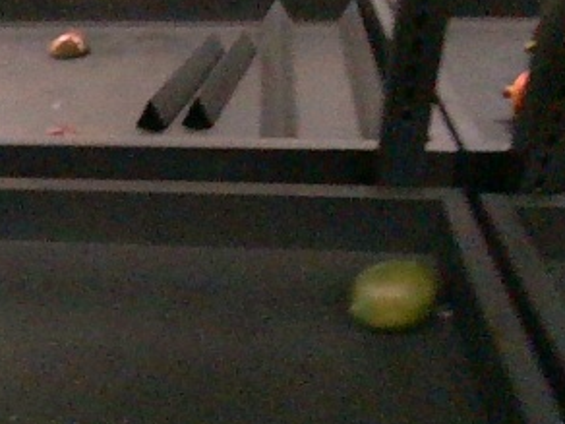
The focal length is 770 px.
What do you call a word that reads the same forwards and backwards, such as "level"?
A palindrome
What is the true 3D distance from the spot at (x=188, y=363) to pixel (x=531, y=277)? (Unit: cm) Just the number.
33.0
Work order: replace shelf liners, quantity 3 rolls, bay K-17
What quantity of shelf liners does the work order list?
3 rolls
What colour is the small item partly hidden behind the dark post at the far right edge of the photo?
Orange
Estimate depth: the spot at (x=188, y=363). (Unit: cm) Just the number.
69.7
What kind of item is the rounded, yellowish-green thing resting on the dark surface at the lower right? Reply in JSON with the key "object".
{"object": "fruit"}
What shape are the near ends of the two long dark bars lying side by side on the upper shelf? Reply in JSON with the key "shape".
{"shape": "triangle"}
